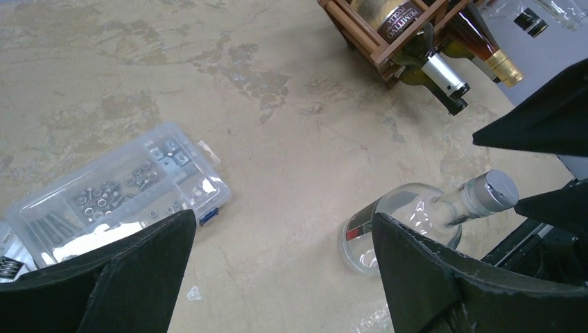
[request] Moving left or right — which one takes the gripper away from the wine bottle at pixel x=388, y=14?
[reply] left
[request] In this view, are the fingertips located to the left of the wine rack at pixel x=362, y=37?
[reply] yes
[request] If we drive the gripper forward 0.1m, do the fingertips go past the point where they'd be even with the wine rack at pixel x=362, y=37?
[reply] no
